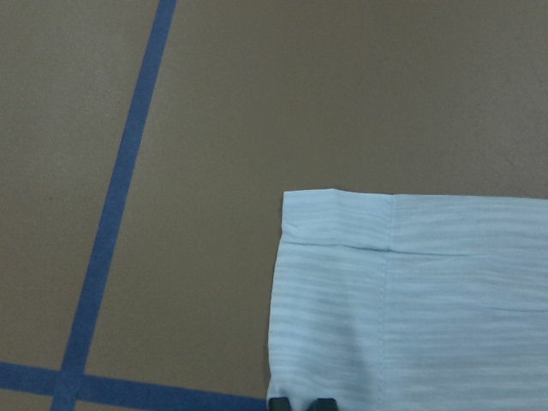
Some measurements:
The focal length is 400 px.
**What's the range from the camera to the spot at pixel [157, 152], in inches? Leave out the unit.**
7.7

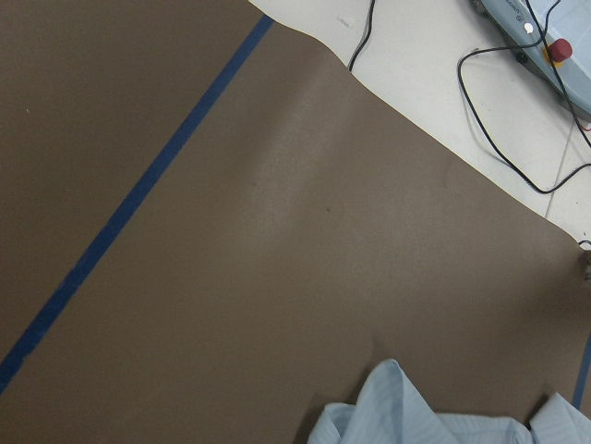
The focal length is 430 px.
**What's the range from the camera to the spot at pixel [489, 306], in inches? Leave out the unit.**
14.2

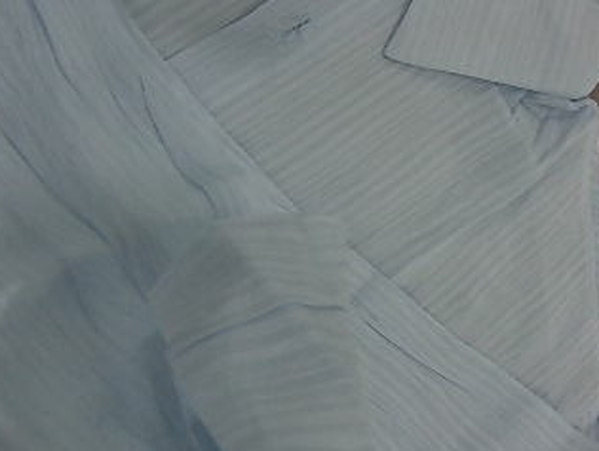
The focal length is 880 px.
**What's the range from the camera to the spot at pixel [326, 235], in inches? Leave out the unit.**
13.9

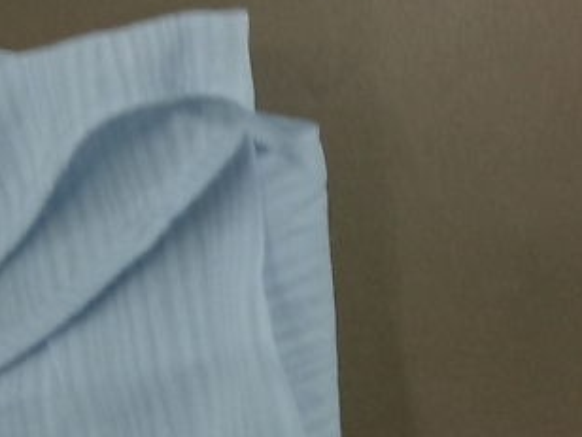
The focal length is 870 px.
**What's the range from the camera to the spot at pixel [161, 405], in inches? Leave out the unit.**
8.8

